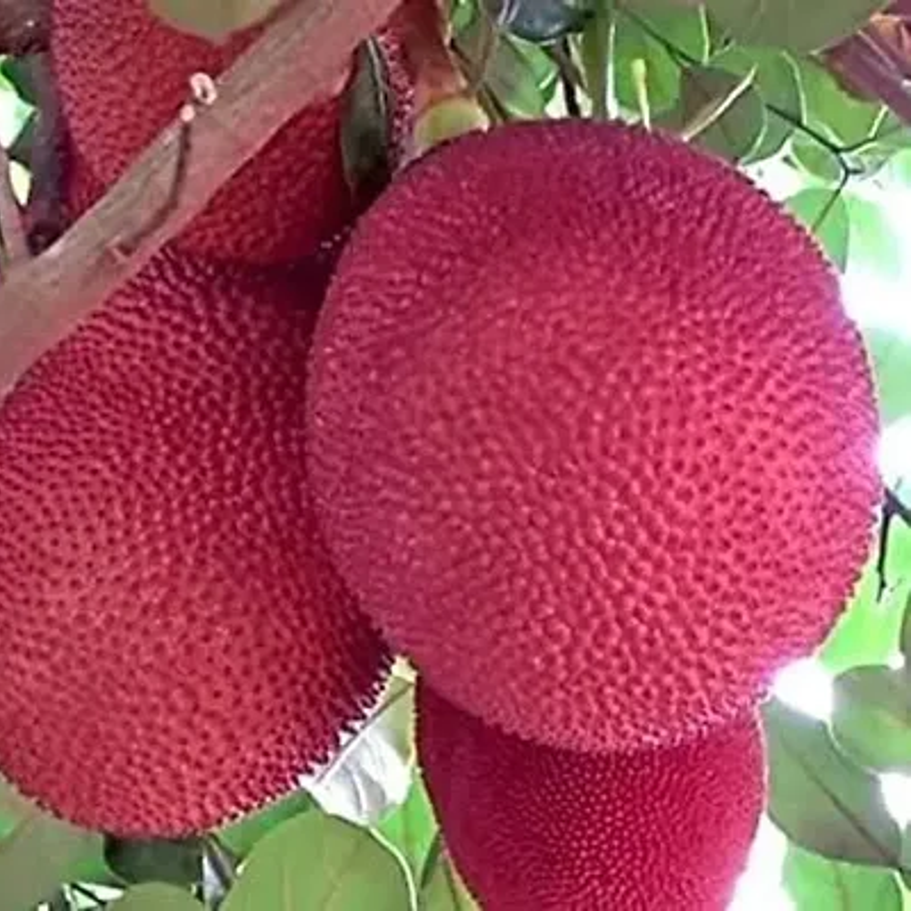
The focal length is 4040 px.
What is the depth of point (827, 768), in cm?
217.1
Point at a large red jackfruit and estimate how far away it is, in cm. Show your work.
Position in the image: (591, 431)
Edge pixels: (495, 130), (691, 736)
Apparent size = sqrt((691 - 495)^2 + (736 - 130)^2) = 637 px
Real size ≈ 26.4 cm
Distance from the camera = focal length * real size / apparent size = 4040 * 26.4 / 637 = 167.4 cm
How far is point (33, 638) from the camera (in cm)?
178.1
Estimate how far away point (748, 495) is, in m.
1.66
